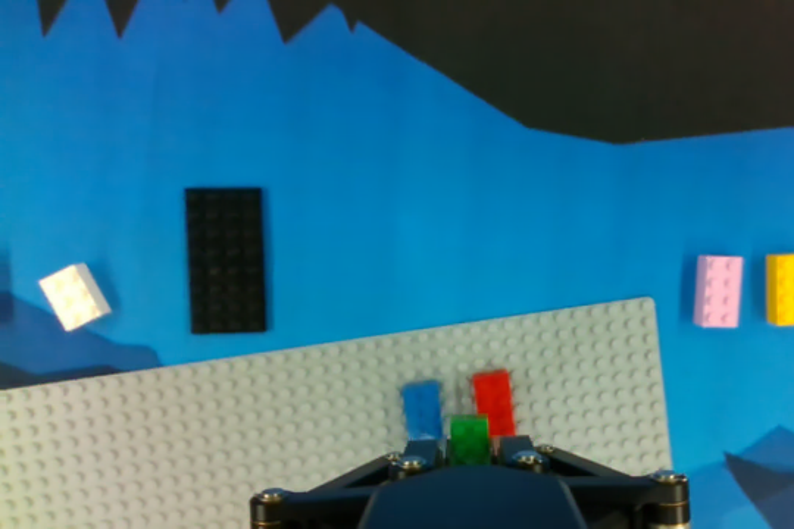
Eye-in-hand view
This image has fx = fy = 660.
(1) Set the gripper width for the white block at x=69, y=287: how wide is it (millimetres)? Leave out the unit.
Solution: 21
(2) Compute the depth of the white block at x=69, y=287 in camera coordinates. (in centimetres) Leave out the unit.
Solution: 28.6
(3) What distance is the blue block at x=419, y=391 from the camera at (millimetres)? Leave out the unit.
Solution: 296
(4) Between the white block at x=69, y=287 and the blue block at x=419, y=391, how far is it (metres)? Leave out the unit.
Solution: 0.156
